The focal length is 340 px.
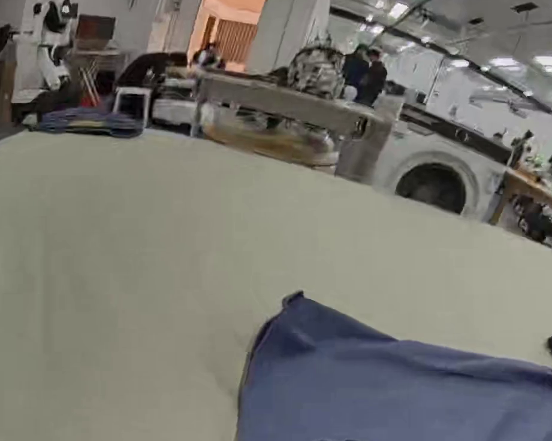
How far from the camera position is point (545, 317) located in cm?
50.4

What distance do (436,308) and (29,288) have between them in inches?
20.14

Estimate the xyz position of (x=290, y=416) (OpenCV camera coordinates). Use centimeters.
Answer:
(0.7, 14.8, 23.0)

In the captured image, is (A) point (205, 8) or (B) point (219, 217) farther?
(A) point (205, 8)

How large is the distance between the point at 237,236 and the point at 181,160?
329 mm

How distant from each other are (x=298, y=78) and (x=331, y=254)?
1.291 meters

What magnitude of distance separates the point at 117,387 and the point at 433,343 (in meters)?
0.347

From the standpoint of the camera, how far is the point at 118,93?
2.699m

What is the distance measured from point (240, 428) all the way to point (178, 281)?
0.183 meters

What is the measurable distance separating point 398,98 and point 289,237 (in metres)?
1.156

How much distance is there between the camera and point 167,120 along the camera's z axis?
3.773 metres

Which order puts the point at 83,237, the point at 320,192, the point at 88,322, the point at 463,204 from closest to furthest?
the point at 88,322 < the point at 83,237 < the point at 320,192 < the point at 463,204

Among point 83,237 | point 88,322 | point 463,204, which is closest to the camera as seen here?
point 88,322

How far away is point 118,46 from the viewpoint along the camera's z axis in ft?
16.641

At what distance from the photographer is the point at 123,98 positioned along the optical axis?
2.803 metres

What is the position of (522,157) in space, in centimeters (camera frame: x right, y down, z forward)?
(469.0, -150.4, 548.8)

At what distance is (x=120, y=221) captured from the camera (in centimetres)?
43.9

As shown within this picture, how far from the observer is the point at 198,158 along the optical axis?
0.784 metres

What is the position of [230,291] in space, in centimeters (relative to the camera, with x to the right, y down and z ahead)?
(-5.1, 7.5, 36.6)

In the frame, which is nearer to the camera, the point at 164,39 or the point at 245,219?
the point at 245,219

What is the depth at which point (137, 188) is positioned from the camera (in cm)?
54.5

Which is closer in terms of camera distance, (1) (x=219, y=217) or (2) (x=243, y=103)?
(1) (x=219, y=217)

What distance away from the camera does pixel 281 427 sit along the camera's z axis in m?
0.219
